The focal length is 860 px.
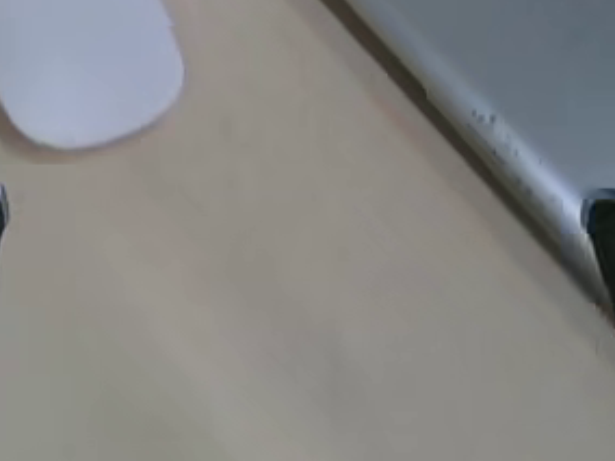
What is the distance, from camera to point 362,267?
0.225 meters

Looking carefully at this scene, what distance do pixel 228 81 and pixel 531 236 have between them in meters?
0.095

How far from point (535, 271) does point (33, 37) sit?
0.149 metres

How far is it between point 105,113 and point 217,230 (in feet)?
0.140

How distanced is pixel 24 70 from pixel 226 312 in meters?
0.082

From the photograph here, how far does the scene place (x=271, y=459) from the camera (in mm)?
193

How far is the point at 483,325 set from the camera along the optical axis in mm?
226

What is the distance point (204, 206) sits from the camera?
8.68 inches

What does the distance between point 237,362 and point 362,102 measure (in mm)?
91

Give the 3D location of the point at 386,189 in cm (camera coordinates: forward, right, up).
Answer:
(23.9, 2.1, 1.2)

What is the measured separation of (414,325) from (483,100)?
8.1cm

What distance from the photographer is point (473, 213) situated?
0.243 m

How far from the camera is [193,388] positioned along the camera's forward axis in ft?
0.640

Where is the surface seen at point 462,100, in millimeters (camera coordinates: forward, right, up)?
(262, 46, 40)

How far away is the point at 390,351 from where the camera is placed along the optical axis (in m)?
0.215

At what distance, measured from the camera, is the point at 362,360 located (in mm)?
212

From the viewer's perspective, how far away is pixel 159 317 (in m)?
0.201

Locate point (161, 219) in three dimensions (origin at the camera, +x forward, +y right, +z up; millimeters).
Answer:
(215, -37, 3)
